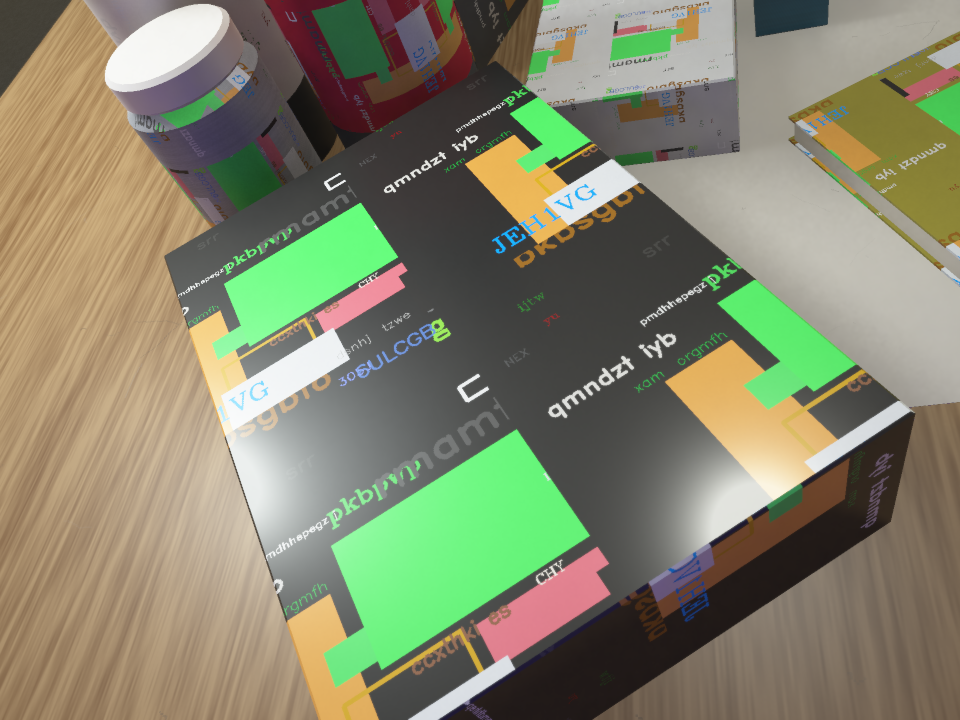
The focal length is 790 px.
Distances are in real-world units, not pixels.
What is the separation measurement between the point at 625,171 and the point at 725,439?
10.8cm

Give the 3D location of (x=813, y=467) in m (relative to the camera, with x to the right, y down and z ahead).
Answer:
(0.078, 0.025, 0.185)

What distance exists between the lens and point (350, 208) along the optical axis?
0.298m

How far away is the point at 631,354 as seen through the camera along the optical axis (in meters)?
0.220

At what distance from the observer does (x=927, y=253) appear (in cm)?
28.2

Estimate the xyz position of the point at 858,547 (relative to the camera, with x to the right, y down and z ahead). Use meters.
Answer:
(0.111, 0.055, 0.231)

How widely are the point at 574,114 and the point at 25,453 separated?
0.292m

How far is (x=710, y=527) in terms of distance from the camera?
184 millimetres

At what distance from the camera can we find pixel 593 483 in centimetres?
20.0

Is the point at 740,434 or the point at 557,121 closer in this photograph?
the point at 740,434

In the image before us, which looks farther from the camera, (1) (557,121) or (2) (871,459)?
(1) (557,121)

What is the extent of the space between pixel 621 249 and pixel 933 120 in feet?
0.501

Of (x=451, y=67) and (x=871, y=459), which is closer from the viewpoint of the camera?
(x=871, y=459)

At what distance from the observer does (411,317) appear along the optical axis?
0.833ft

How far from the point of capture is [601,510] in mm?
195

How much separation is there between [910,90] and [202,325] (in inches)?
11.34

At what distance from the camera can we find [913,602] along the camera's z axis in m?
0.219
